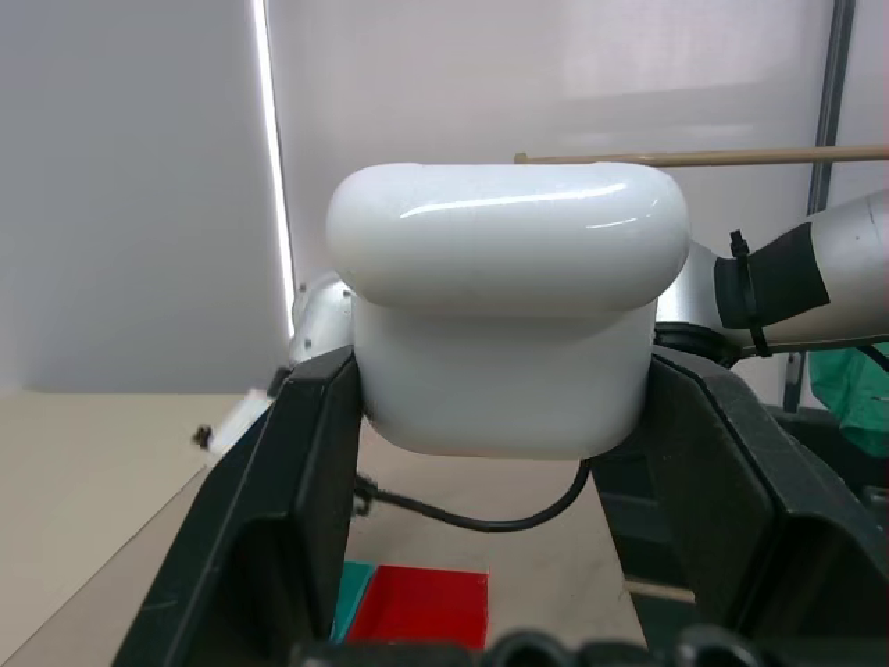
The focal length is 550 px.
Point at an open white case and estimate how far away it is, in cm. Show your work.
Location: (506, 327)
Opposite edges: (353, 311), (654, 311)
Apparent span = 654 - 353 = 301 px
Real span ~ 4.8 cm
Depth = focal length * real span / apparent span = 550 * 4.8 / 301 = 8.8 cm
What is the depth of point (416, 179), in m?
0.08
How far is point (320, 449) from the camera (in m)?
0.07
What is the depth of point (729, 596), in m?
0.07
